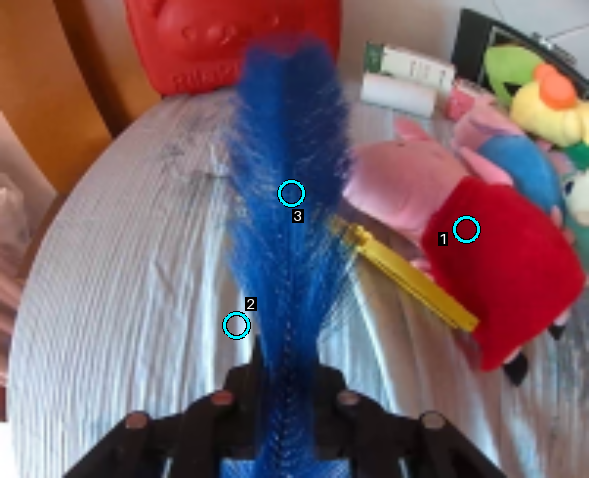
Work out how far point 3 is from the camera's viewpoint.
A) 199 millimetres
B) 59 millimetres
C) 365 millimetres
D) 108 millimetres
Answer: D
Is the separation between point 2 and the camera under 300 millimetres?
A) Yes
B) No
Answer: A
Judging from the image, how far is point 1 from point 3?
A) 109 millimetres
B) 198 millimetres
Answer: A
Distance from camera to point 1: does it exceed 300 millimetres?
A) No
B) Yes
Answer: A
